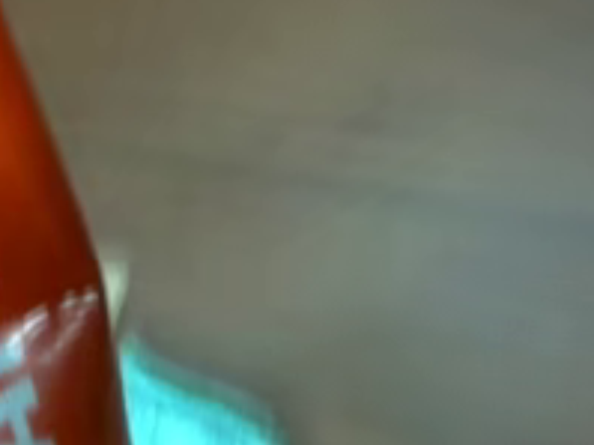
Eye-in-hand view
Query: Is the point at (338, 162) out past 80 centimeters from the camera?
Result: No.
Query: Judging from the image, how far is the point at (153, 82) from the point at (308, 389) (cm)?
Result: 14.0 centimeters.
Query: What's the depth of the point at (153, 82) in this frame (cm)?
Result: 40.2 centimeters.
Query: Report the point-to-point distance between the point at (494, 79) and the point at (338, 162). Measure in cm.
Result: 6.7 centimeters.
